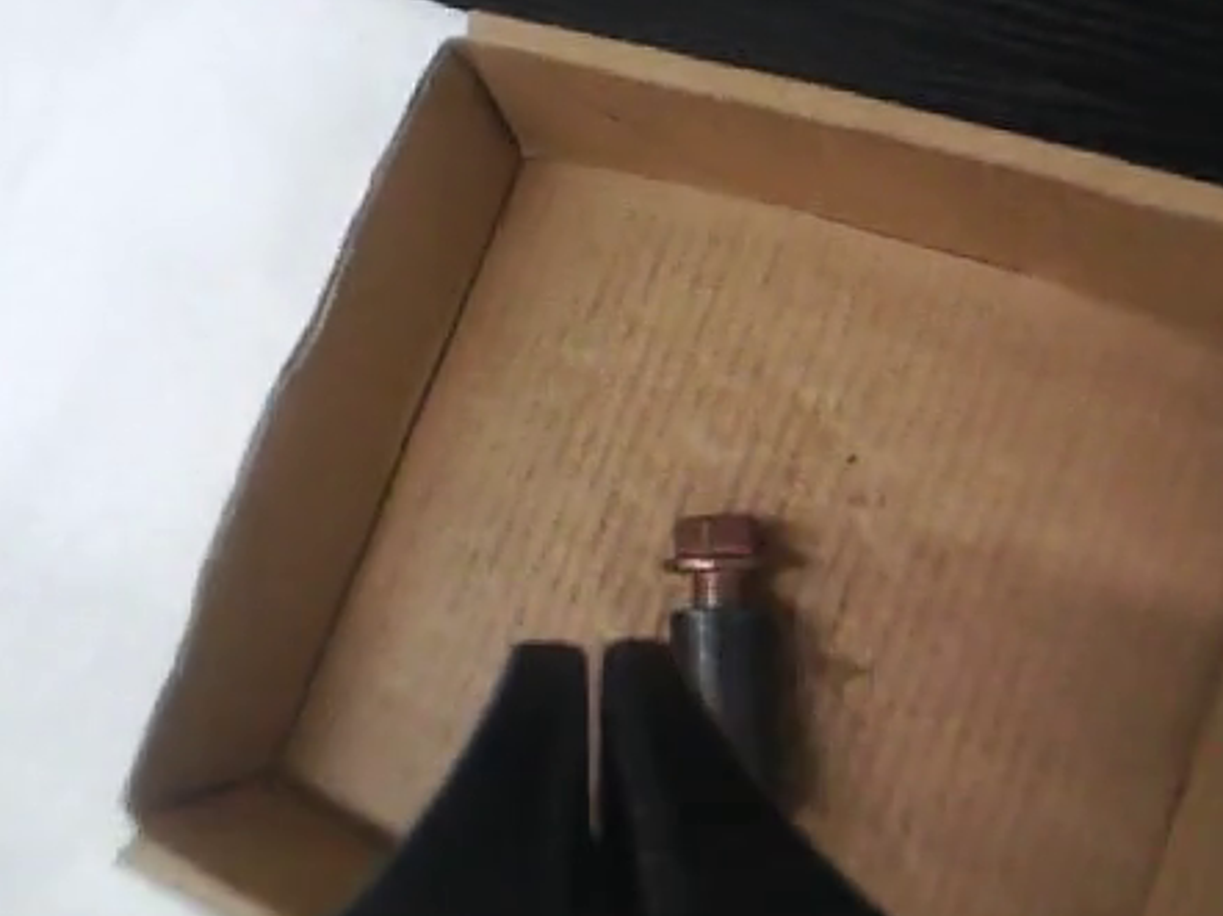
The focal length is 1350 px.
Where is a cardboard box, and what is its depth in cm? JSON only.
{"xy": [1083, 424], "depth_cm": 23.4}
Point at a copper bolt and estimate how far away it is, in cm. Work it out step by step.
Pixel: (715, 552)
Edge pixels: (670, 559), (762, 559)
Span in pixels = 762 − 670 = 92 px
Real span ≈ 1.6 cm
Depth = focal length × real span / span in pixels = 1350 × 1.6 / 92 = 23.5 cm
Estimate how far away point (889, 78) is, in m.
0.264
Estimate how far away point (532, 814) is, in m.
0.086
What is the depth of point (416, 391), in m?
0.265
